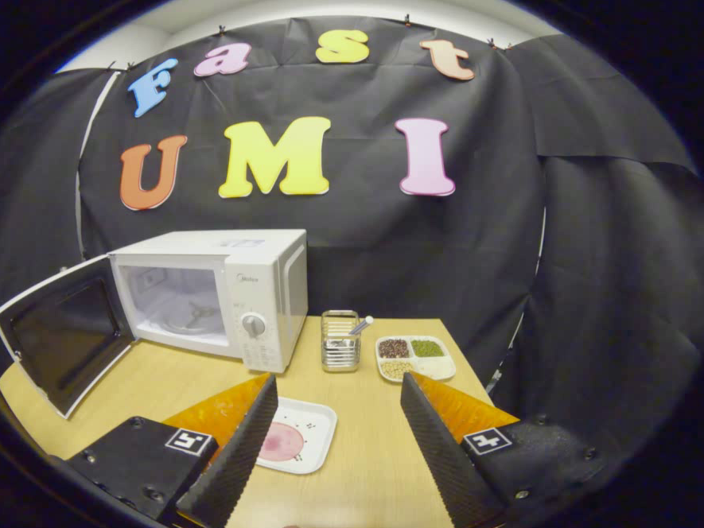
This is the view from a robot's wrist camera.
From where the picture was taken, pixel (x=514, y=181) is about 656 millimetres away.
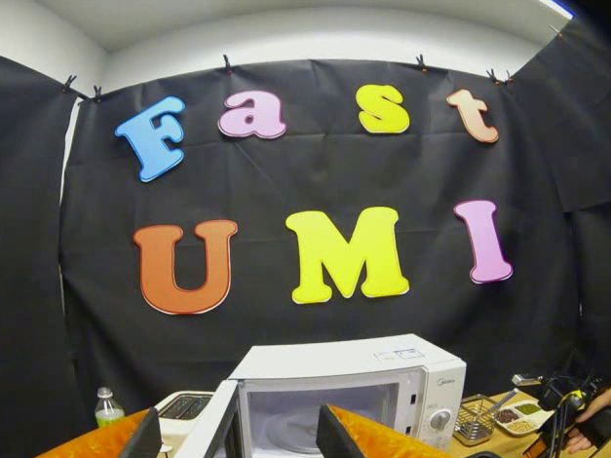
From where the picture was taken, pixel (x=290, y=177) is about 917 millimetres away.
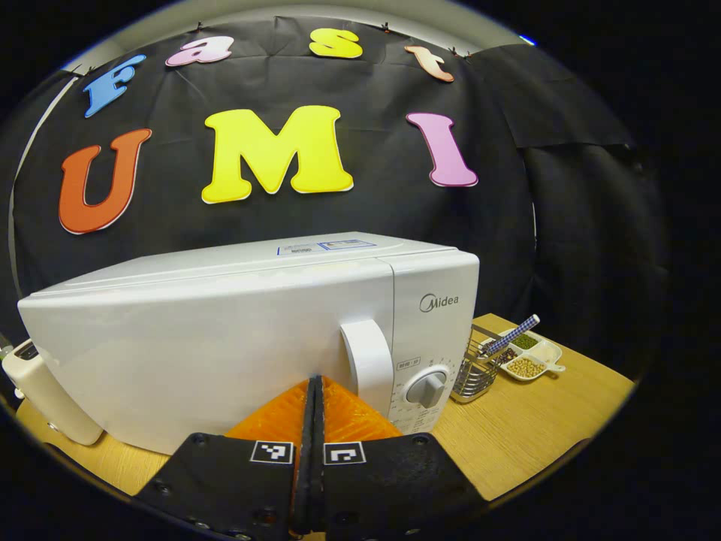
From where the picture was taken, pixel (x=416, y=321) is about 144 millimetres away.
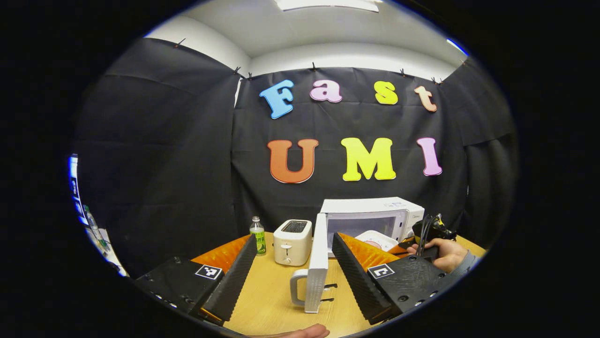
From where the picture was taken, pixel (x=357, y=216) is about 442 millimetres away.
